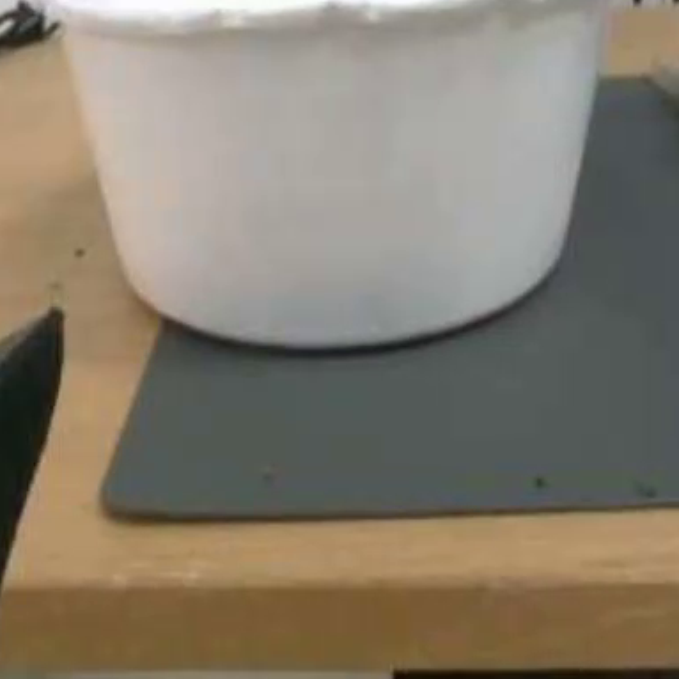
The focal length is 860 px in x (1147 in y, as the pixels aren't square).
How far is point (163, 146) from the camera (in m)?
0.279
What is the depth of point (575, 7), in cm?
27.1
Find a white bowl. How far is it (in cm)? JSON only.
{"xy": [344, 116], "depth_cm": 25.8}
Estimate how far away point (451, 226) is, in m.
0.284
